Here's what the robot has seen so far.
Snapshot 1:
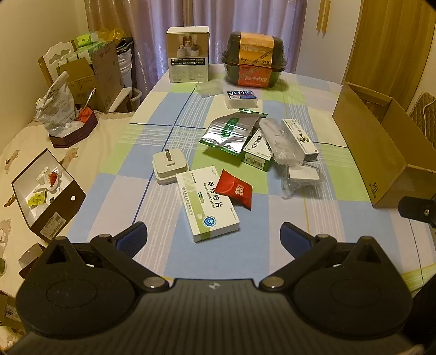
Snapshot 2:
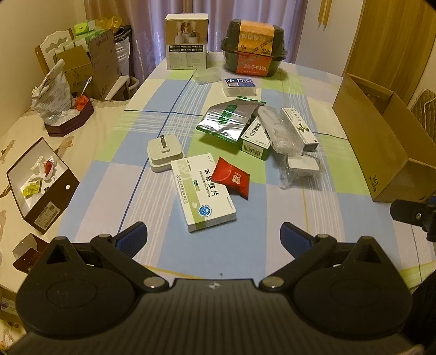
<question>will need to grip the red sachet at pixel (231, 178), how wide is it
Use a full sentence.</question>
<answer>Edge to edge, the red sachet at pixel (231, 178) spans 3.7 centimetres.</answer>
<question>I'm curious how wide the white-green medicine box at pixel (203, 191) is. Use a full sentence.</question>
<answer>Edge to edge, the white-green medicine box at pixel (203, 191) spans 6.8 centimetres.</answer>
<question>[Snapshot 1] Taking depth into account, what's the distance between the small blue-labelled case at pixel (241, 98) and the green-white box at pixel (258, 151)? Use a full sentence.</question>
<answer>Measured point to point, the small blue-labelled case at pixel (241, 98) and the green-white box at pixel (258, 151) are 20.9 centimetres apart.</answer>
